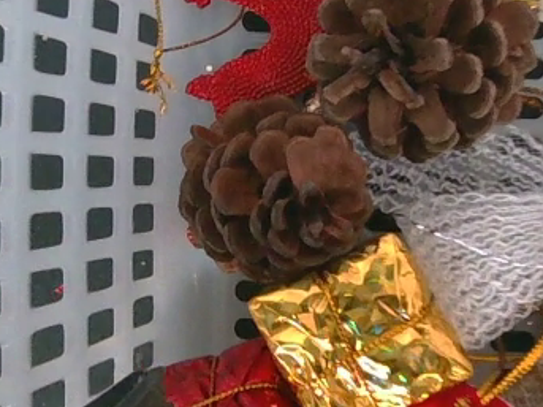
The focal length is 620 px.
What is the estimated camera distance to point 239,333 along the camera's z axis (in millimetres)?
158

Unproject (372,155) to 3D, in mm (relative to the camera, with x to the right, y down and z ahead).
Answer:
(21, -10, 126)

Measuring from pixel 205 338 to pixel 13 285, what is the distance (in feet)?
0.192

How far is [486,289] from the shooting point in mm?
126

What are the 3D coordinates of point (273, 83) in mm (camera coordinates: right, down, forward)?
(1, -27, 141)

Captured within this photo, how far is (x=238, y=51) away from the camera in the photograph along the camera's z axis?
0.494 ft

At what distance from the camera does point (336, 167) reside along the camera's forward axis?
4.46 inches

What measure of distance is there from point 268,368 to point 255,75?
0.210ft

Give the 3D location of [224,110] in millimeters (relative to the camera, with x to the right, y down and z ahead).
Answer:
(-11, -22, 145)

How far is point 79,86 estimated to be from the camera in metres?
0.121

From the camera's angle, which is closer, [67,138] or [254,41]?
[67,138]

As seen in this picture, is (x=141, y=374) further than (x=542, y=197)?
No

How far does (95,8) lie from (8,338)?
0.204 feet

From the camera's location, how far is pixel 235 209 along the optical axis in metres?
0.116

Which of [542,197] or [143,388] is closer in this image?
[143,388]

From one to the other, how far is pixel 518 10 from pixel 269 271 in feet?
0.228

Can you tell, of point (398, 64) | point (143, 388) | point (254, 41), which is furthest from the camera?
point (254, 41)

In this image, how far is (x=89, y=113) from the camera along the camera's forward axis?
0.406 feet

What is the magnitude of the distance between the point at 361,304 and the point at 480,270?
0.030 m

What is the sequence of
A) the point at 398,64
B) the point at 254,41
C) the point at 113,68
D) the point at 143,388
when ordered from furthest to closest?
the point at 254,41 > the point at 113,68 > the point at 398,64 > the point at 143,388

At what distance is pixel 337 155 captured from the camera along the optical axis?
0.375 feet

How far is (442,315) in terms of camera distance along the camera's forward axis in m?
0.118
